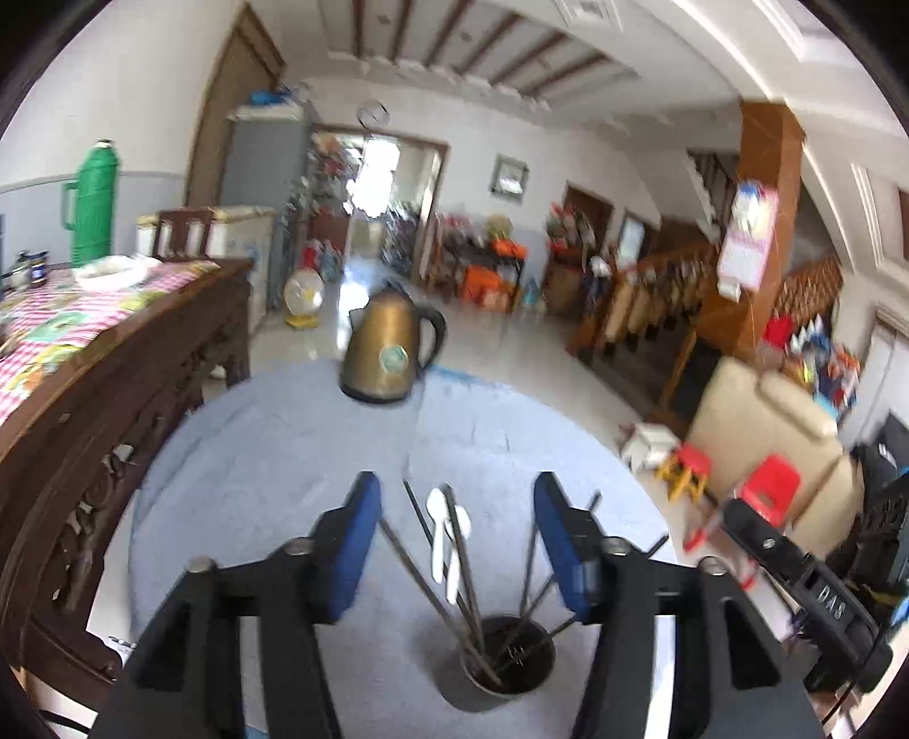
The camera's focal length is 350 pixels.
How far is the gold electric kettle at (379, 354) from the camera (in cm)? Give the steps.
True size ~ 22.3 cm
Edges: (352, 397), (414, 302)
Size in pixels = sqrt((414 - 352)**2 + (397 - 302)**2) = 113 px
Distance = focal length * true size / size in pixels = 350 * 22.3 / 113 = 69.1 cm
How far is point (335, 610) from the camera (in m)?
0.07
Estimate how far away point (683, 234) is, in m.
4.31
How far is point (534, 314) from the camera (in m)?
4.59
